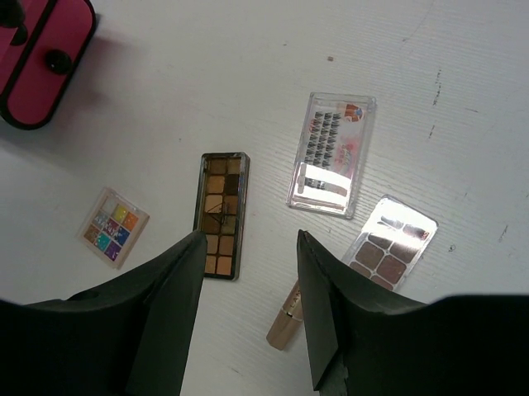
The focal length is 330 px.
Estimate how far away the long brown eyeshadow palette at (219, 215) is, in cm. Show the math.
Real span ≈ 12.8 cm
Opposite edges: (213, 277), (225, 154)
Span in the image = sqrt((225 - 213)^2 + (277 - 154)^2) = 124 px
Distance = focal length * real span / span in the image = 330 * 12.8 / 124 = 34.1 cm
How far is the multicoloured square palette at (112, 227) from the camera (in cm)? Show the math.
Real span ≈ 7.3 cm
Opposite edges: (96, 254), (128, 201)
Span in the image = sqrt((128 - 96)^2 + (254 - 201)^2) = 62 px
Distance = focal length * real span / span in the image = 330 * 7.3 / 62 = 38.9 cm
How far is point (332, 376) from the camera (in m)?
0.077
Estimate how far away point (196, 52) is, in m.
0.392
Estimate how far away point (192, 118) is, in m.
0.374
